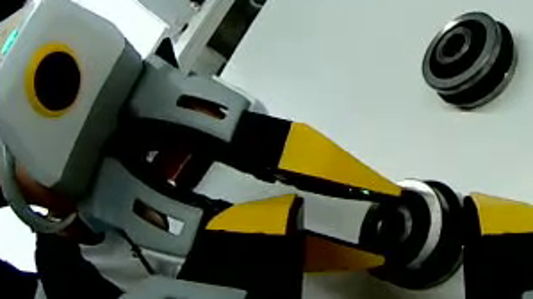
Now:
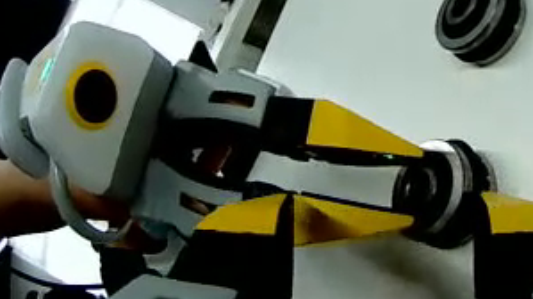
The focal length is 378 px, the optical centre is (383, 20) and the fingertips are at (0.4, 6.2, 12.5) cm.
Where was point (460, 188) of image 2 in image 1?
[438, 230]
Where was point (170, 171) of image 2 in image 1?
[125, 173]
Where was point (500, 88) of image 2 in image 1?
[487, 130]
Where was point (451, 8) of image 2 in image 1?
[442, 46]
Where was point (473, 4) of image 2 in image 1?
[466, 46]
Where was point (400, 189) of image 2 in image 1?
[370, 226]
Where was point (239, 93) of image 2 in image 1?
[211, 101]
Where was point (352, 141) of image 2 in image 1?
[327, 171]
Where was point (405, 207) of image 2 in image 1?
[376, 245]
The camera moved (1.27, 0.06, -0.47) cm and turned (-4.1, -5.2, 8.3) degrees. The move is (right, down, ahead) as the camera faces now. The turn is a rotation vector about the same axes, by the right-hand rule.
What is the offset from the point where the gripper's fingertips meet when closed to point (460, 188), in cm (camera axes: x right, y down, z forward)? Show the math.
Match in image 1: (438, 230)
Lens distortion: too large to triangulate
Depth by eye ≈ 12.0 cm
Right of the camera ≈ 2.7 cm
Down from the camera ≈ 5.8 cm
From the fingertips = (right, down, depth) - fingertips = (2.7, 5.8, 12.0) - (0.4, 6.2, 12.5) = (2.3, -0.4, -0.5) cm
Is that point where the fingertips would close? maybe
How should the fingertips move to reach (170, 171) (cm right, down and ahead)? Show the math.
Match in image 1: (125, 173)
Lens distortion: too large to triangulate
Depth by eye ≈ 13.9 cm
Right of the camera ≈ -9.5 cm
Down from the camera ≈ 6.7 cm
From the fingertips = (right, down, depth) - fingertips = (-9.5, 6.7, 13.9) - (0.4, 6.2, 12.5) = (-9.9, 0.5, 1.4) cm
Is that point where the fingertips would close? no
